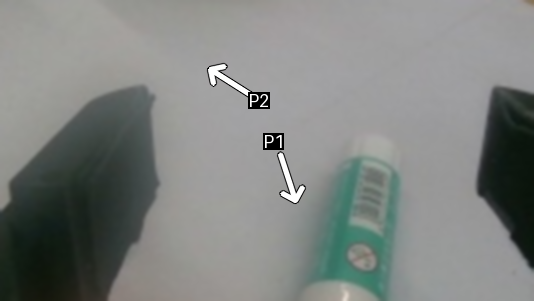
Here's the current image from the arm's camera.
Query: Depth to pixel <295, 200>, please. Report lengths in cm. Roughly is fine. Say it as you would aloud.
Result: Twenty centimetres.
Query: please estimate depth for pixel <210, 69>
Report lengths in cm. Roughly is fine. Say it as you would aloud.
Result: Twenty-five centimetres.
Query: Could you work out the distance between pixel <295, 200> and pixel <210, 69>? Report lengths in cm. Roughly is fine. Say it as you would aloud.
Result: Nine centimetres.
